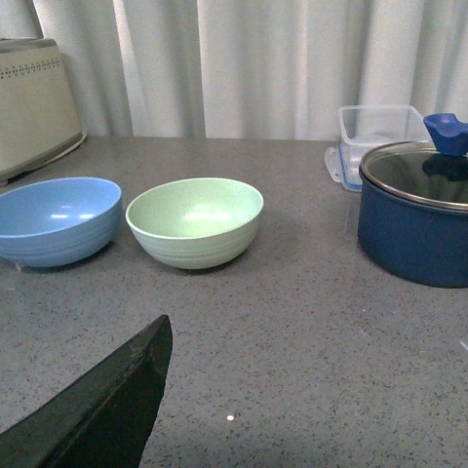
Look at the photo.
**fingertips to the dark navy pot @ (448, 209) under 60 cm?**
yes

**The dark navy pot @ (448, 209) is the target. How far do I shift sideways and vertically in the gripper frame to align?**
12.0 cm to the right / 6.9 cm down

